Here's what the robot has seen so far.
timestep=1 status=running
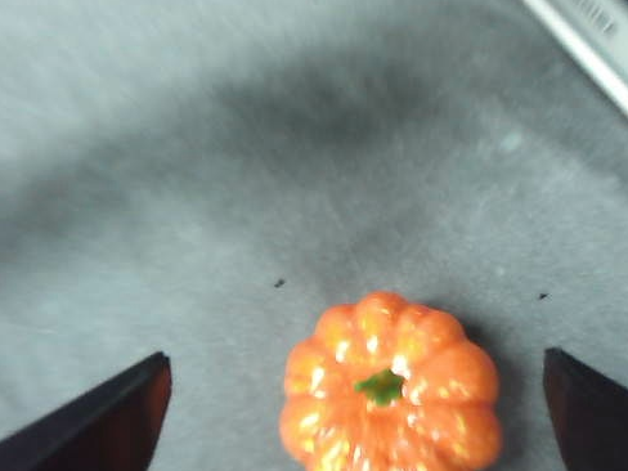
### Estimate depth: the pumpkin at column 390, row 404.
202 mm

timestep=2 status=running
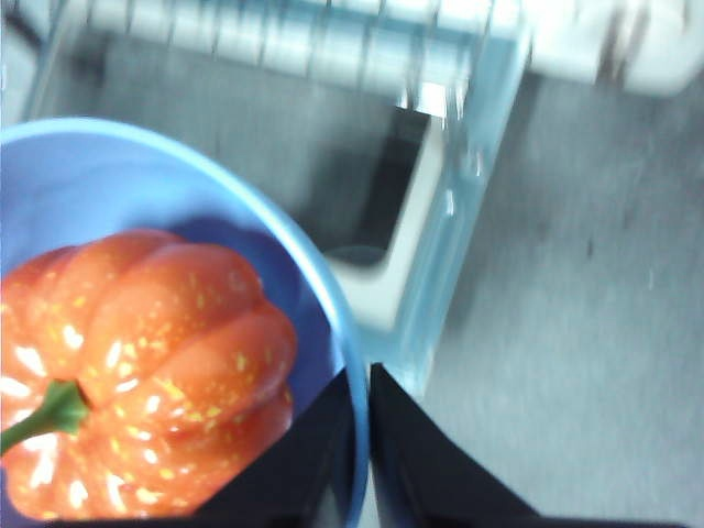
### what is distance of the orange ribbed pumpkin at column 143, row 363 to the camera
104 mm

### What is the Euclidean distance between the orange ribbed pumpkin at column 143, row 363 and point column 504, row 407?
198 mm

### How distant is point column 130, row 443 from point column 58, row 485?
28 mm

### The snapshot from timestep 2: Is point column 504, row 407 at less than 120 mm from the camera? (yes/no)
No

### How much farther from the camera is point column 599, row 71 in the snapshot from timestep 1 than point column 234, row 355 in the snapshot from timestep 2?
147 mm

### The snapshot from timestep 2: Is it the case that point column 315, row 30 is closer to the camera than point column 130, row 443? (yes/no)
No

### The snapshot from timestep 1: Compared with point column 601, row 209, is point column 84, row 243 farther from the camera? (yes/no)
Yes

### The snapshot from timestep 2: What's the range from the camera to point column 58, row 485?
117 mm

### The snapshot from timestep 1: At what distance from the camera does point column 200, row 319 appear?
281 mm

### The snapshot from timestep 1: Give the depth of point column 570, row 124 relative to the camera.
280 mm

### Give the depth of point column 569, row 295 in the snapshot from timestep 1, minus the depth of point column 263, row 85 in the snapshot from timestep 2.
-44 mm

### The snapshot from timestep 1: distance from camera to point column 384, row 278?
271 mm

